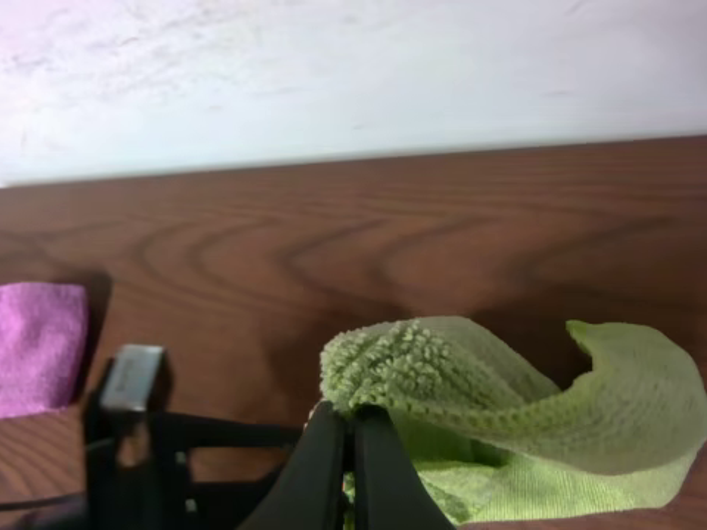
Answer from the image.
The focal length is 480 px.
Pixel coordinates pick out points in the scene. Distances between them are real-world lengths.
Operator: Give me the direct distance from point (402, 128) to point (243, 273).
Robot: 19.5 centimetres
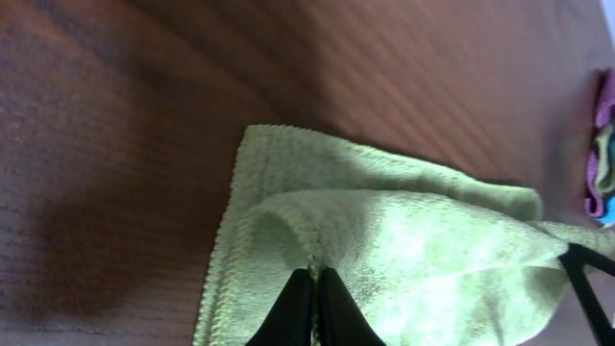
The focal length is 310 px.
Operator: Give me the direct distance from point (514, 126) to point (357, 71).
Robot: 19.8 centimetres
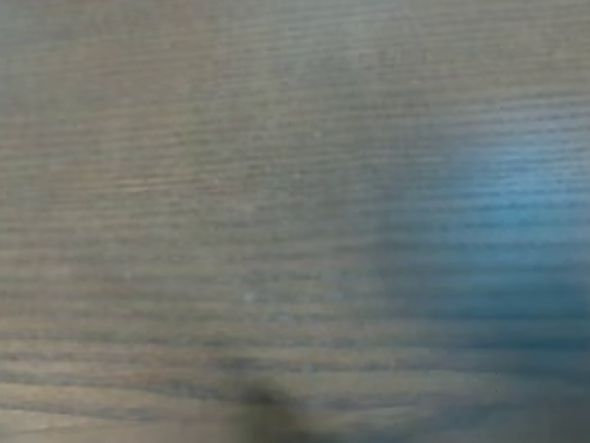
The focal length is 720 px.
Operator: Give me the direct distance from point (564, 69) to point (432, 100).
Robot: 4.4 centimetres
